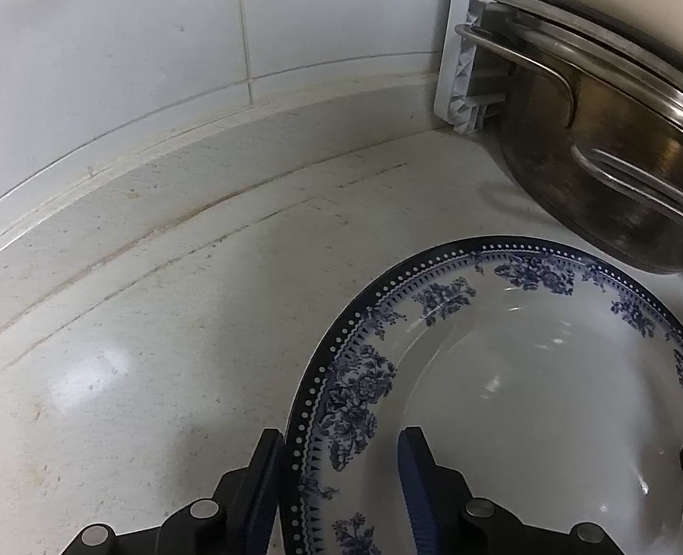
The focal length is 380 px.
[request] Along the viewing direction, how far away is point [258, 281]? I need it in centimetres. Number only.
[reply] 17.0
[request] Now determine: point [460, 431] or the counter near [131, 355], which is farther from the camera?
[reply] counter near [131, 355]
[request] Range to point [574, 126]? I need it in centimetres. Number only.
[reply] 16.5
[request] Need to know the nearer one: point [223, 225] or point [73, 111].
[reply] point [73, 111]
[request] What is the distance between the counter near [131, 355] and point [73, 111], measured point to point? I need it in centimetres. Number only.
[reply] 12.3
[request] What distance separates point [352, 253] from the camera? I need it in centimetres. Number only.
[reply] 18.2
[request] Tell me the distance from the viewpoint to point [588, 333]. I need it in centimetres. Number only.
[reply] 14.8
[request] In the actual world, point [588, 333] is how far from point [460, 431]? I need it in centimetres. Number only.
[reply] 8.4
